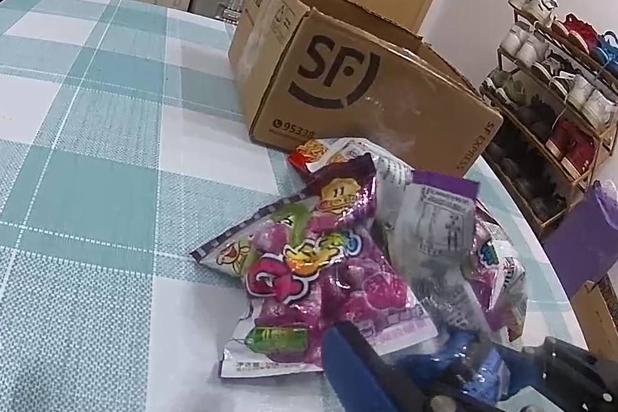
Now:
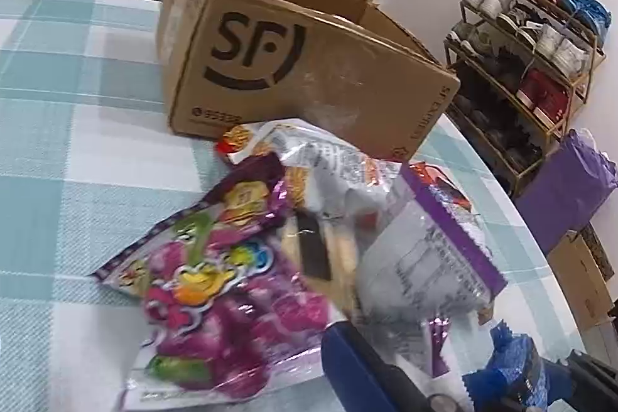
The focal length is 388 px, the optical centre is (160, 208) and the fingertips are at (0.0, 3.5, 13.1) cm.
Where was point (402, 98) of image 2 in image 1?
[453, 129]
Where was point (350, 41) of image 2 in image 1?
[414, 72]
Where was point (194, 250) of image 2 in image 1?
[294, 234]
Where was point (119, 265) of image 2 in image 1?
[218, 246]
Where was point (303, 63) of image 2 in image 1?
[374, 88]
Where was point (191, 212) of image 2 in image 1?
[289, 202]
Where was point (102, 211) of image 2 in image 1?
[194, 200]
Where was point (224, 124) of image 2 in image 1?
[299, 137]
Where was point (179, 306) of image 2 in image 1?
[290, 276]
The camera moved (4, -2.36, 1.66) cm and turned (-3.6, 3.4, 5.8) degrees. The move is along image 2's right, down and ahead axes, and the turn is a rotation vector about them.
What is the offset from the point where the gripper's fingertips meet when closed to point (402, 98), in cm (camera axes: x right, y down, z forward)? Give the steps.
Match in image 1: (453, 129)
Lens distortion: too large to triangulate
Depth ≈ 25.7 cm
Right of the camera ≈ 19.4 cm
Down from the camera ≈ -8.8 cm
Offset = (right, down, depth) − fingertips = (19.4, -8.8, 25.7) − (0.0, 3.5, 13.1) = (19.4, -12.3, 12.6) cm
Is that point where the fingertips would close? no
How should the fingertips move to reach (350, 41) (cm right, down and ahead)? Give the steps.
Match in image 1: (414, 72)
Lens distortion: too large to triangulate
Depth ≈ 22.5 cm
Right of the camera ≈ 13.0 cm
Down from the camera ≈ -11.5 cm
Offset = (right, down, depth) − fingertips = (13.0, -11.5, 22.5) − (0.0, 3.5, 13.1) = (13.0, -15.0, 9.4) cm
Is that point where the fingertips would close? no
